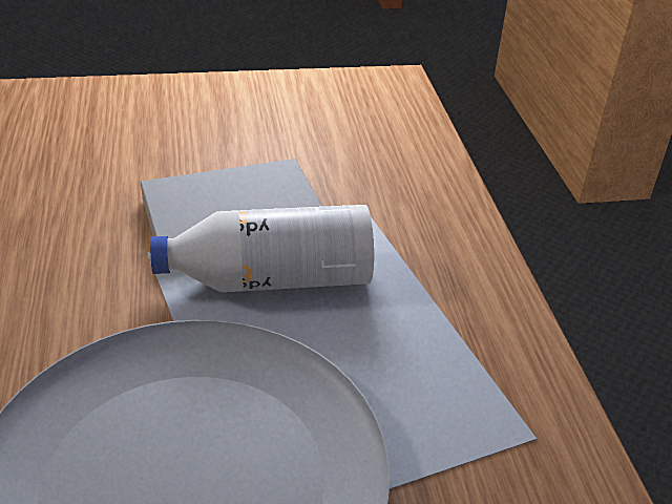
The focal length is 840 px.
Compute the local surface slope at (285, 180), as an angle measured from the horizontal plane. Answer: 0 deg.
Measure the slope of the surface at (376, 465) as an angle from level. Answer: 32 deg.
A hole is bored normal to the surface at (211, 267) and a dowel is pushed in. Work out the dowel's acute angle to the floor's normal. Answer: 77 deg.
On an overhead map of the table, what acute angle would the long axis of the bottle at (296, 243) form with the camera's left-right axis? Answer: 8 deg.
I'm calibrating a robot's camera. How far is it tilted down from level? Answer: 39 deg.
